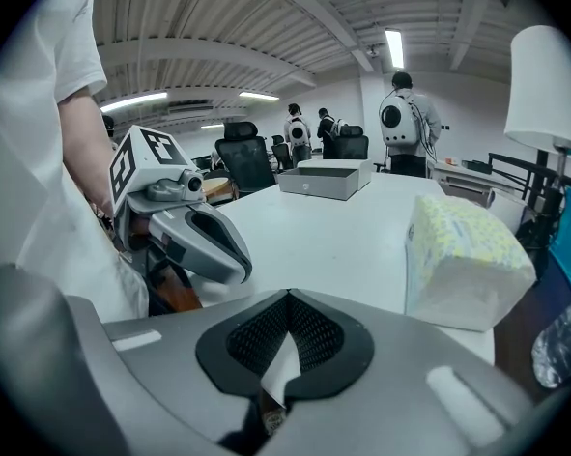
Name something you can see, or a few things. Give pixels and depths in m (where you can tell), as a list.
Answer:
- pack (466, 261)
- box (326, 180): 0.362 m

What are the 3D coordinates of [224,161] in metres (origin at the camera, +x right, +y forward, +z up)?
(-0.472, 1.014, 0.506)

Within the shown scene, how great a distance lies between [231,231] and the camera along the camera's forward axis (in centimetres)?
17.0

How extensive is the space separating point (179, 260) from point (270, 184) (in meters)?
1.302

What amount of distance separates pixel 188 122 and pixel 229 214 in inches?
232.28

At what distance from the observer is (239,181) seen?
3.614 feet

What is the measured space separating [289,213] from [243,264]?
8.50 inches

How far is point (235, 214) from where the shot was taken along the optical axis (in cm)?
37.1

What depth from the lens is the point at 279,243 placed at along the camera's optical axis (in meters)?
0.239

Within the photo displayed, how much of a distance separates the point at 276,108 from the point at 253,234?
543.3 cm

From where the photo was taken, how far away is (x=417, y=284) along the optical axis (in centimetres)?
10.0

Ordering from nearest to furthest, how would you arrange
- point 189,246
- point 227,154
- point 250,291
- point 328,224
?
point 189,246, point 250,291, point 328,224, point 227,154

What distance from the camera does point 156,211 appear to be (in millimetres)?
110

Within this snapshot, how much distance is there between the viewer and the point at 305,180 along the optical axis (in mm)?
402

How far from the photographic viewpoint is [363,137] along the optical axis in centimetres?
171.7

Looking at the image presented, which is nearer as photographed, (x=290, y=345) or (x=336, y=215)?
(x=290, y=345)

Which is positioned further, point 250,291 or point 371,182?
point 371,182

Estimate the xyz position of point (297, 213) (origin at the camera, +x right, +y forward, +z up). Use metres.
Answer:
(0.026, 0.329, 0.034)
